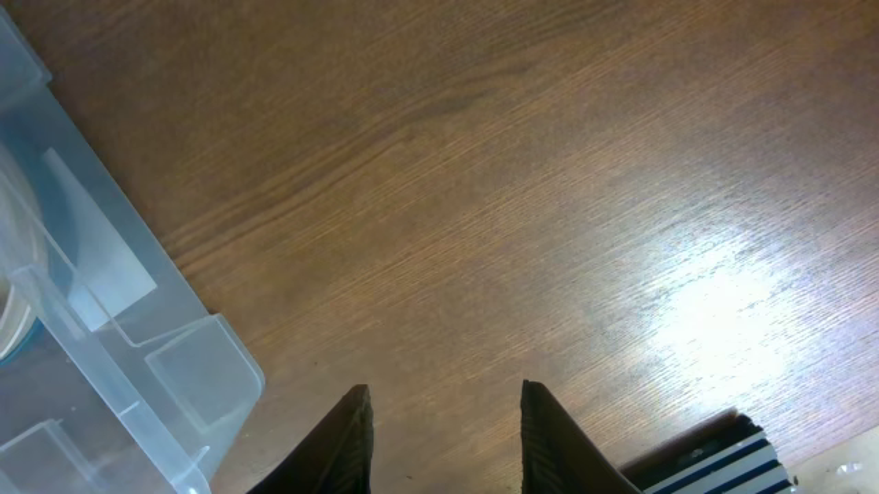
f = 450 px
Is the separation between the container near column 120, row 406 and the tool tip below 50 cm?
yes
